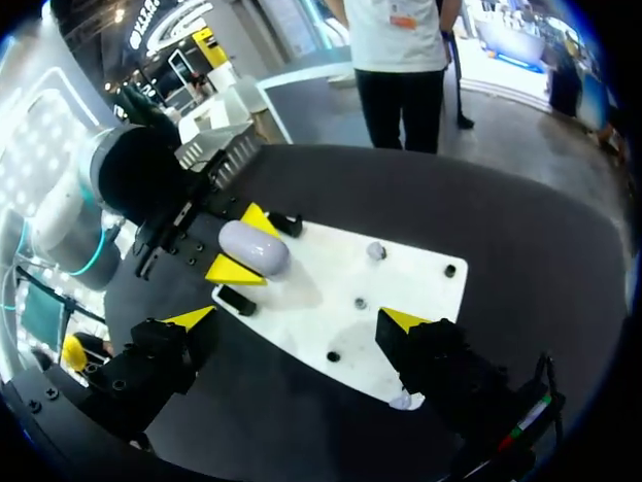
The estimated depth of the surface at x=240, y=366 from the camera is 22.0 cm.
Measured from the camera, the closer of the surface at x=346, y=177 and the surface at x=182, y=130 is the surface at x=346, y=177.
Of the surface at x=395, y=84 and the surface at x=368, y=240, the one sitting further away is the surface at x=395, y=84.
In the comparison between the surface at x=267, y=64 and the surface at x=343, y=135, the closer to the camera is the surface at x=343, y=135.
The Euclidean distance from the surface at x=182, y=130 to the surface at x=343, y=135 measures 126.8 cm.
